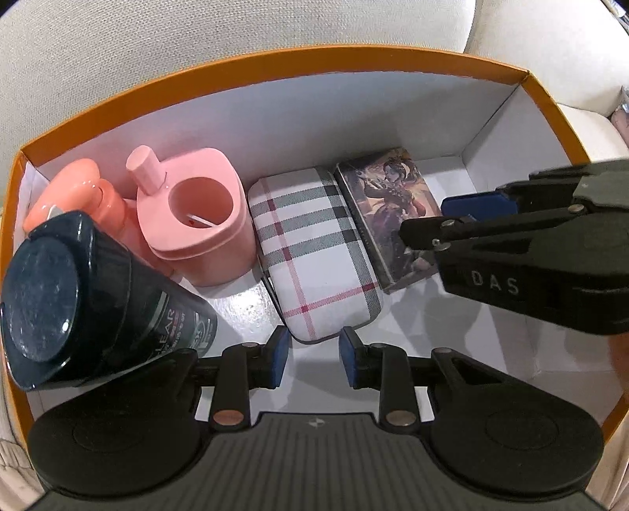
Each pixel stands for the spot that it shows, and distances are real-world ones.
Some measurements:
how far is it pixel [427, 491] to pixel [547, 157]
About 19 cm.

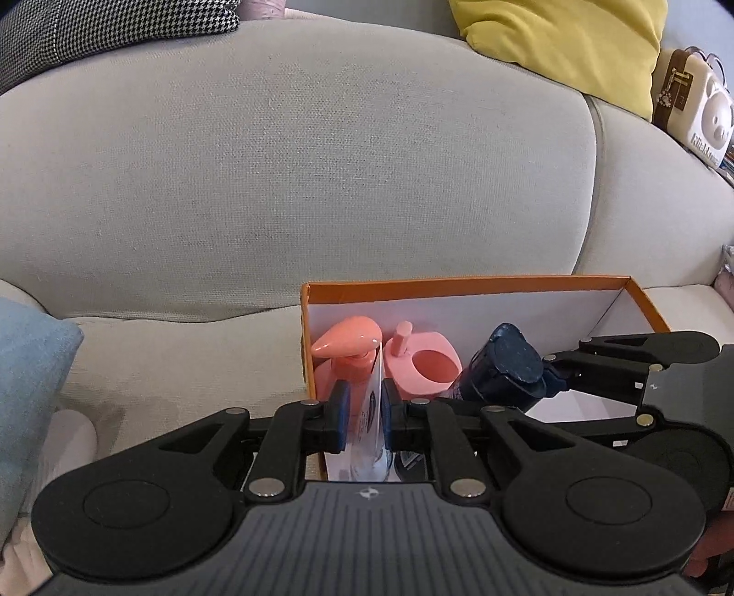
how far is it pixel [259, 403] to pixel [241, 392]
About 2 cm.

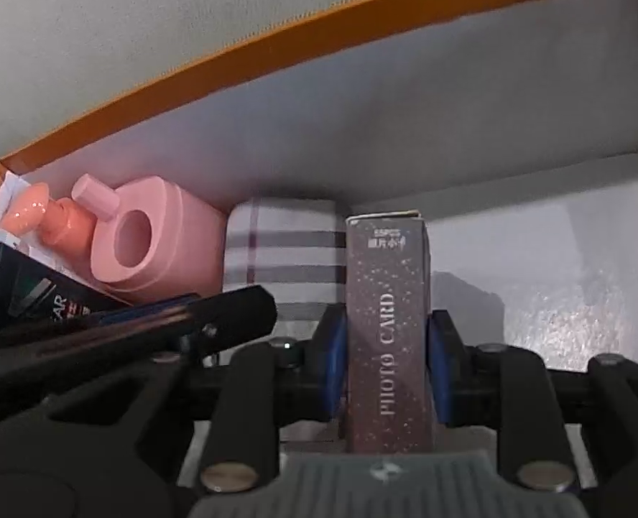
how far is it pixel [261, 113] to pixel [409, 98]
About 5 cm.

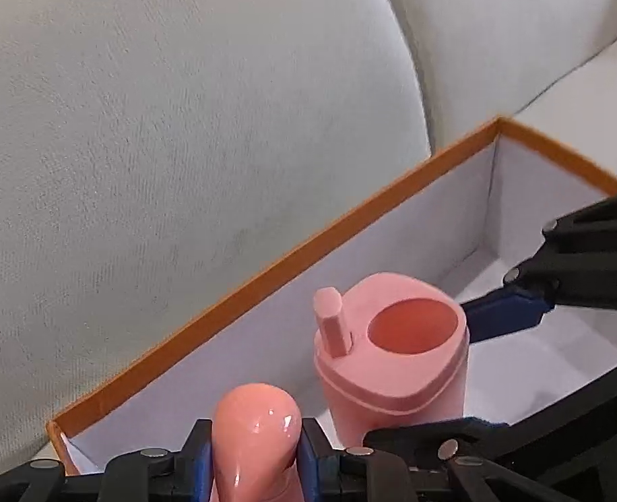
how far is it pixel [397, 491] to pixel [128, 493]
About 5 cm.

